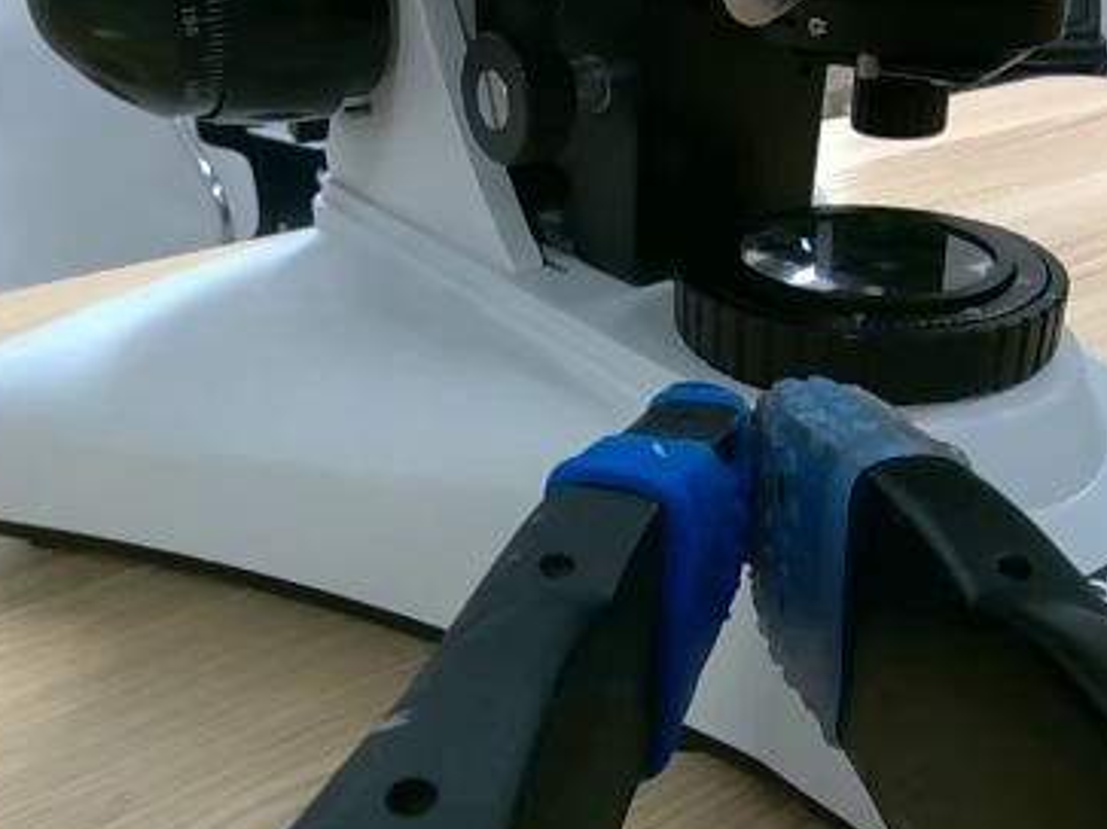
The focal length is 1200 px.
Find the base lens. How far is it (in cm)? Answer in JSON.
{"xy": [867, 260], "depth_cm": 19.5}
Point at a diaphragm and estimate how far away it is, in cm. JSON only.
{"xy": [928, 4], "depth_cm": 16.3}
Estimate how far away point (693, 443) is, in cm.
11.6
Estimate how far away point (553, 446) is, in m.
0.201
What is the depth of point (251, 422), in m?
0.233
